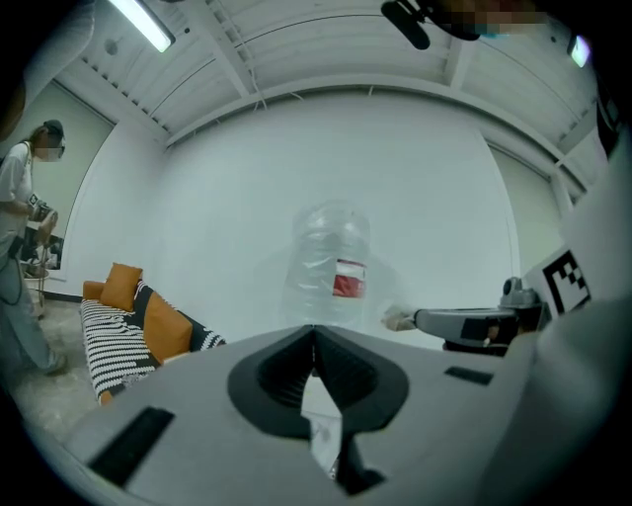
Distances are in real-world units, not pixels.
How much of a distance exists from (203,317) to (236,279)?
1.233 ft

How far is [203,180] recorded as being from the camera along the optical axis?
42.31 inches

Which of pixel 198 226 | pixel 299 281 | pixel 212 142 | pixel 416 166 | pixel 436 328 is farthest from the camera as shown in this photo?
pixel 212 142

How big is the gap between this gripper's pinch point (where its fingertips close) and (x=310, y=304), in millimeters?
280

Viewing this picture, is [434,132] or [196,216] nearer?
[434,132]

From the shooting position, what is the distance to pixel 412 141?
2.398 feet

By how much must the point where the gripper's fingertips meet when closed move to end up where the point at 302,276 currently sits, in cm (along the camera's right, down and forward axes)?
(-4.4, 1.1, 29.2)

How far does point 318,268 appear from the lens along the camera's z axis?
1.275 feet

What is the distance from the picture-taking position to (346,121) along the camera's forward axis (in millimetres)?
875

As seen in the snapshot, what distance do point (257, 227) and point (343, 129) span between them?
0.89 meters

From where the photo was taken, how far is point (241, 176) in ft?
3.14

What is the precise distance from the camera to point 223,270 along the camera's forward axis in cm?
81.3

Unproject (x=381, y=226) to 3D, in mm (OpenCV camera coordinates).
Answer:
(311, -123, 666)

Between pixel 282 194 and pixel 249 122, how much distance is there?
1.14 m

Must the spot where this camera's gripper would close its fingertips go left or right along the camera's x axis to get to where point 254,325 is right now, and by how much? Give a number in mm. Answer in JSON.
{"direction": "left", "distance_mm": 330}

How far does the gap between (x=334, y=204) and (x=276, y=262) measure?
0.46 m

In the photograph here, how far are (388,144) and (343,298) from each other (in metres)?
0.96

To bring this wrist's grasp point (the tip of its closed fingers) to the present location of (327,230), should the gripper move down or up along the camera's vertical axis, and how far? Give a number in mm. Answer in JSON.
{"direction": "up", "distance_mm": 114}

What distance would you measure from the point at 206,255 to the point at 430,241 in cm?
129.8

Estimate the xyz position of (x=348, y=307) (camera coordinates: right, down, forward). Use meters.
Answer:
(0.086, 0.148, 0.380)

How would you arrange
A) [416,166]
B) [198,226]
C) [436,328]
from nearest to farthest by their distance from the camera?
1. [436,328]
2. [416,166]
3. [198,226]

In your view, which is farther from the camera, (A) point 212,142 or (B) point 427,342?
(A) point 212,142

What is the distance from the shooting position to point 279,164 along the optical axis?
0.90 meters

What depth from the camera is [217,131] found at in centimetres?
126.5

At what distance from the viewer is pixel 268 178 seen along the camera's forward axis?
2.922 feet

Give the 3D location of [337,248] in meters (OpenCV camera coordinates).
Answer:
(0.057, -0.011, 0.393)
